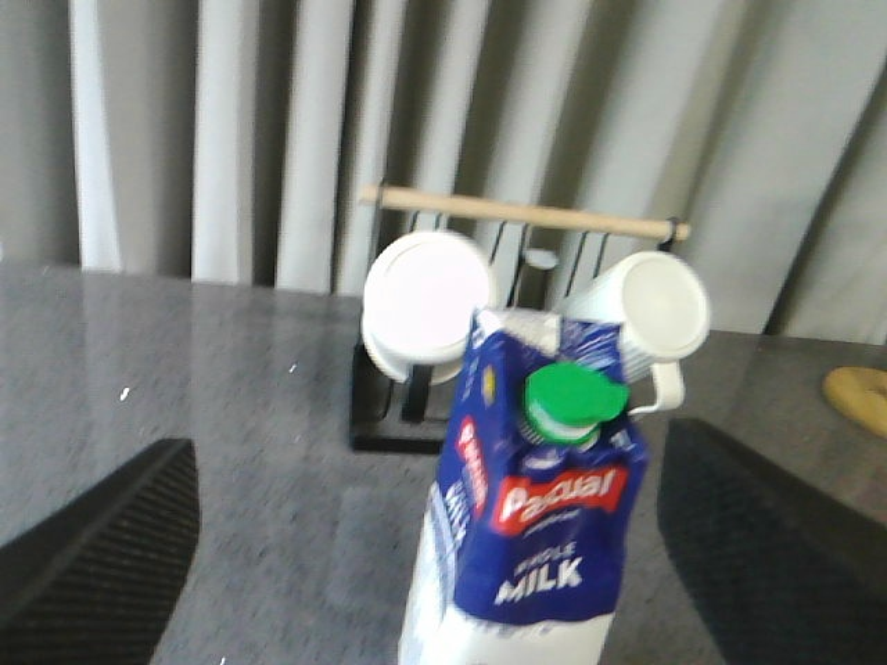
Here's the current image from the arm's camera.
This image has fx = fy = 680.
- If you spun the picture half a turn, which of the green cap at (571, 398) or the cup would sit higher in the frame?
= the green cap
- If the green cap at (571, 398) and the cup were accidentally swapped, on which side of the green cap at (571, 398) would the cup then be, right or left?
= right
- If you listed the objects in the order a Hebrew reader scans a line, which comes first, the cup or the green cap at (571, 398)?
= the green cap
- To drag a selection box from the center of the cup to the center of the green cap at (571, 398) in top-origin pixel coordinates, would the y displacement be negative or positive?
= positive
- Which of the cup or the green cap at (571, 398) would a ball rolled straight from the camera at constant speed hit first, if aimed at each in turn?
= the green cap
